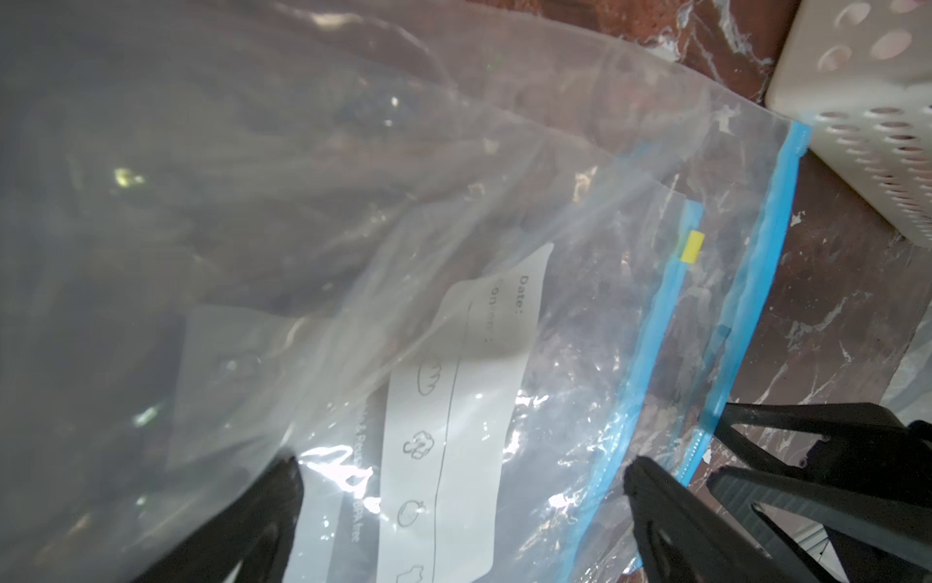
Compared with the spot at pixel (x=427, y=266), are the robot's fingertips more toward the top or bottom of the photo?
bottom
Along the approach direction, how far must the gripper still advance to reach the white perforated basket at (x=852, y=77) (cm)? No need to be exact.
9
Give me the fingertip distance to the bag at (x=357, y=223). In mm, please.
74
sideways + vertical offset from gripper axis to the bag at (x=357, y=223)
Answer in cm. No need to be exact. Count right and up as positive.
-3, 6
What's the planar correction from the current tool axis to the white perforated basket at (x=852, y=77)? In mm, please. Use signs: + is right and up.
151, 100
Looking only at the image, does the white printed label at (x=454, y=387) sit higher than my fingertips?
yes
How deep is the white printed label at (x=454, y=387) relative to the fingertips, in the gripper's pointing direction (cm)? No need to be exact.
3
